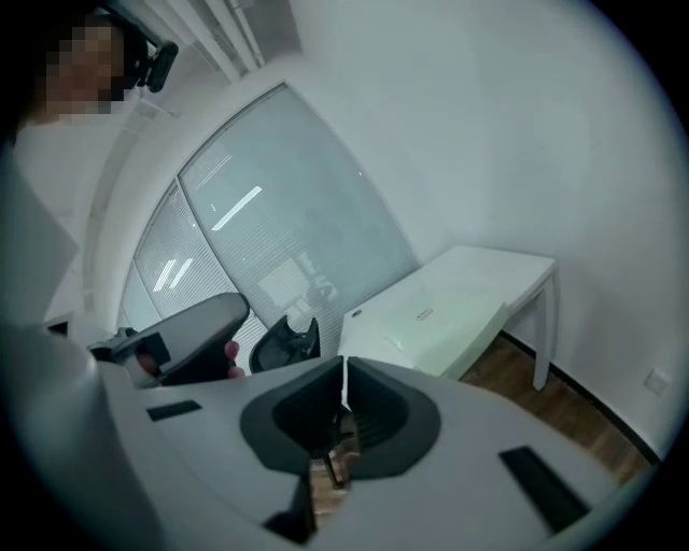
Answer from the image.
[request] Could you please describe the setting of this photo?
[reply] It is an indoor room with white walls, a wooden-look floor and a large glass partition with blinds.
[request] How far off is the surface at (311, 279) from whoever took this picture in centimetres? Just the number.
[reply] 100.4
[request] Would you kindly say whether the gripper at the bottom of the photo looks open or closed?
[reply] Almost fully closed
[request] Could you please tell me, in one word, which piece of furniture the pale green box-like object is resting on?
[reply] Table
